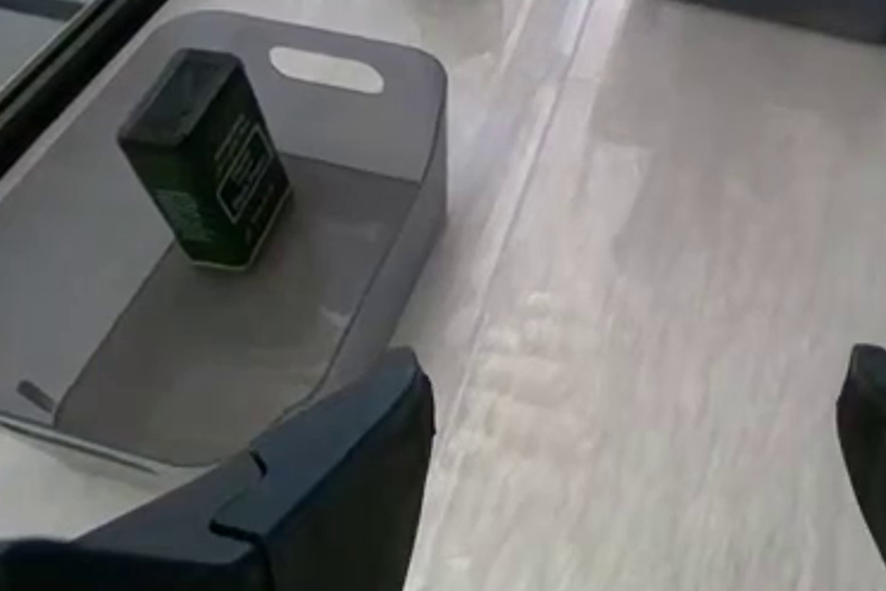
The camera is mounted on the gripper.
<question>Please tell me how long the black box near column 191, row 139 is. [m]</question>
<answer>0.097 meters.</answer>
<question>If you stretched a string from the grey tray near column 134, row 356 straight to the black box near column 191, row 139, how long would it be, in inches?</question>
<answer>4.4 inches.</answer>
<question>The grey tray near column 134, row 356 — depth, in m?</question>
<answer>0.363 meters.</answer>
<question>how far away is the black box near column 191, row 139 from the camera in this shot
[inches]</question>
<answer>13.0 inches.</answer>
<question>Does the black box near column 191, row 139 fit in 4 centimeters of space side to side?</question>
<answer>No.</answer>
